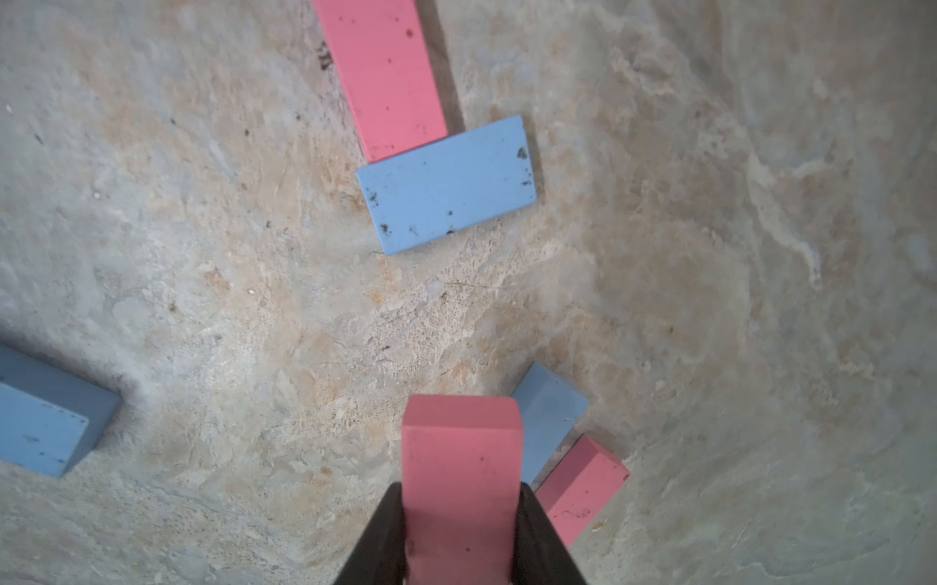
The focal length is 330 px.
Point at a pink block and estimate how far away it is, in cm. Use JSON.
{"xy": [583, 481], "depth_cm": 17.2}
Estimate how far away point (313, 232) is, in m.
0.128
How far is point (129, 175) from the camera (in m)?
0.111
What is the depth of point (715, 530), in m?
0.231
